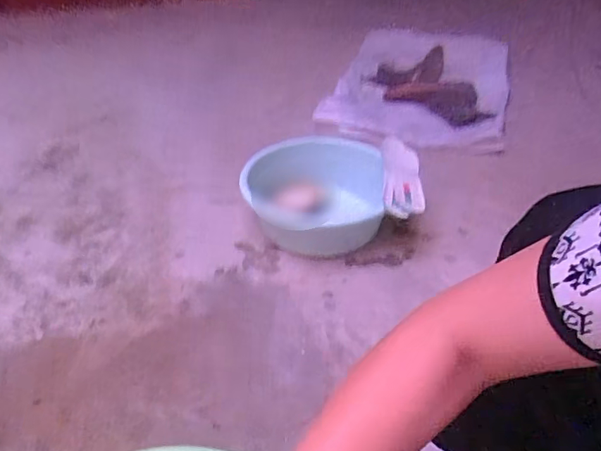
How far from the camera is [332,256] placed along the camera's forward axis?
91.9 cm

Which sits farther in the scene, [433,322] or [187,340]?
[187,340]

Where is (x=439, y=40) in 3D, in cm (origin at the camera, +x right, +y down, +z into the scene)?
(51.2, -68.4, 186.9)

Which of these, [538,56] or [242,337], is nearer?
[242,337]

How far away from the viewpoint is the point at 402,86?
5.129ft

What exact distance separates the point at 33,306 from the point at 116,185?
399 mm

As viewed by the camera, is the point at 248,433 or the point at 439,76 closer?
the point at 248,433

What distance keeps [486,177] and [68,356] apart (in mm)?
1016

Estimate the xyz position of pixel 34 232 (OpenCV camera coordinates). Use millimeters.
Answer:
(-576, 17, 968)

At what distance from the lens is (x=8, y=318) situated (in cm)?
77.7

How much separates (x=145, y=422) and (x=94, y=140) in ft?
3.132

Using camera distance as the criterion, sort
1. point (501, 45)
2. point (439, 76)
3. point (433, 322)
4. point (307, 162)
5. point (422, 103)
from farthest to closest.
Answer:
point (501, 45)
point (439, 76)
point (422, 103)
point (307, 162)
point (433, 322)

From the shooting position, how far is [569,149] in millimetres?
1269

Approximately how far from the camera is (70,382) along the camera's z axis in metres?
0.678

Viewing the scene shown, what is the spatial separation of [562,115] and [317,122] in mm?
683

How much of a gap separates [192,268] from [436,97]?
1.016 m

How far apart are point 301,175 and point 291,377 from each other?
1.618 feet

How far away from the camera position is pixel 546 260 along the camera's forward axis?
0.260 metres

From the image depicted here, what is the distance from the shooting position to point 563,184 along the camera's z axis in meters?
1.192

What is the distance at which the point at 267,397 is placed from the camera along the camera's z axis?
66.6 cm

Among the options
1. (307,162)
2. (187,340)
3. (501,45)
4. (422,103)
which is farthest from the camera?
(501,45)

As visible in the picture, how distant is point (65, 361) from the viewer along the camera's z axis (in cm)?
70.7

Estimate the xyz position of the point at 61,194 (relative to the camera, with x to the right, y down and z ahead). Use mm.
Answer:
(-576, -72, 1085)
